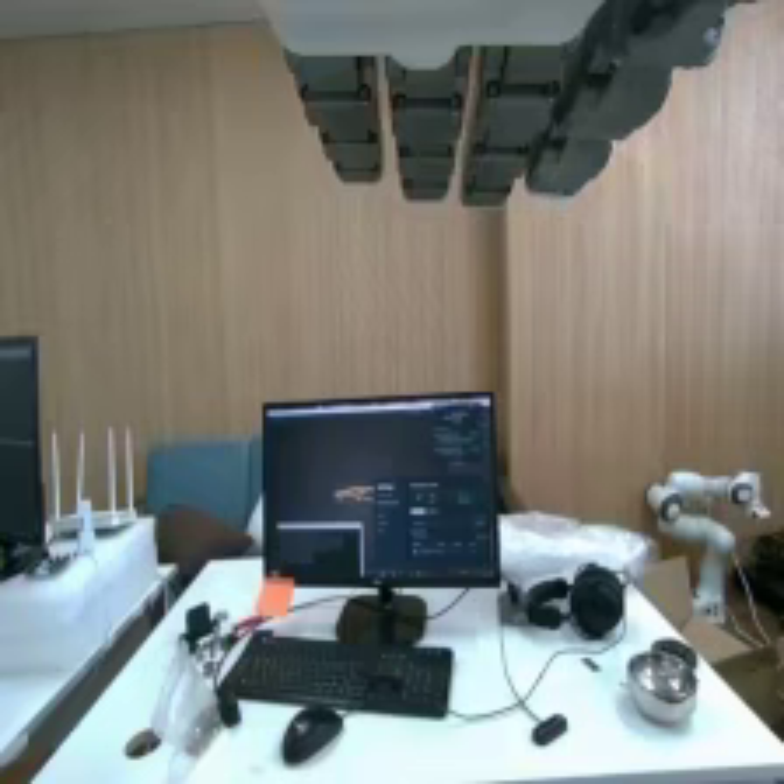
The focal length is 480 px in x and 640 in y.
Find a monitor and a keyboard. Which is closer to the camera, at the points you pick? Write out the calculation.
Monitor: at (386, 495), depth ≈ 108.5 cm
Keyboard: at (372, 680), depth ≈ 91.1 cm
Compare the depths: 91.1 < 108.5
Closer: keyboard
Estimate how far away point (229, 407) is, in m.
2.768
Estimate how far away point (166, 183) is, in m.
2.715
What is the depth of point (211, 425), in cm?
277.1
